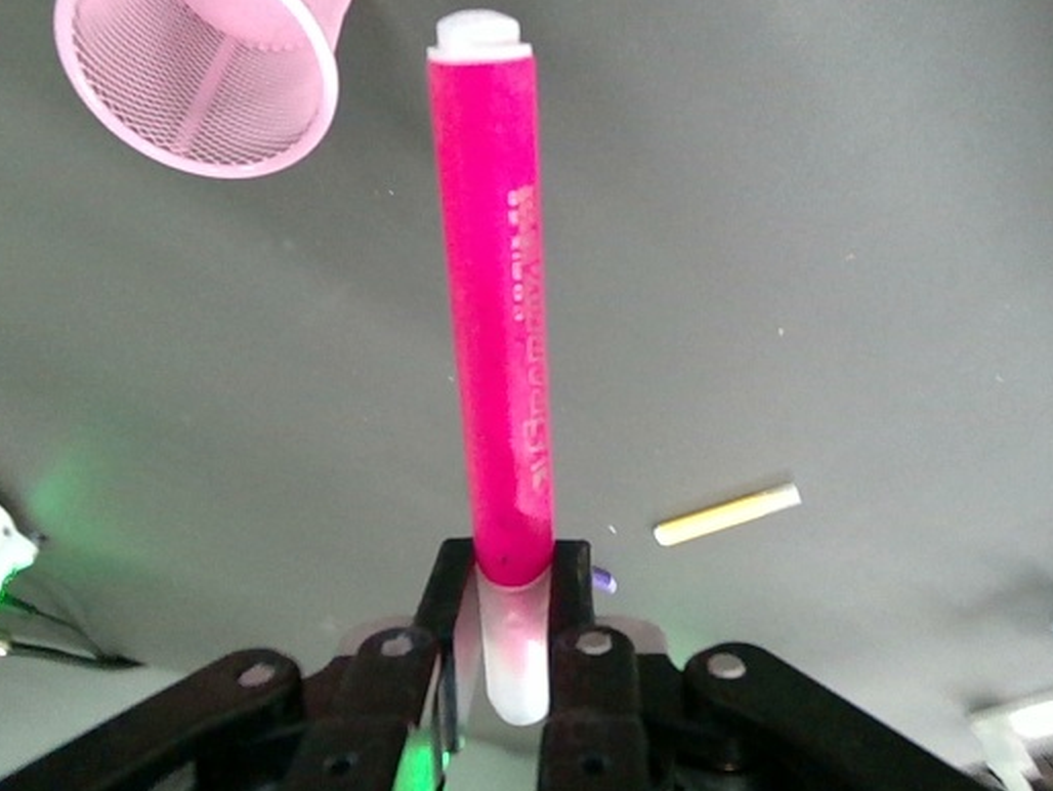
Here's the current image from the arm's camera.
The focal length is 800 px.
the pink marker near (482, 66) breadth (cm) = 1.4
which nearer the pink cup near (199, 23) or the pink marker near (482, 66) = pink marker
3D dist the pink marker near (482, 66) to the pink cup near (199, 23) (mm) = 295
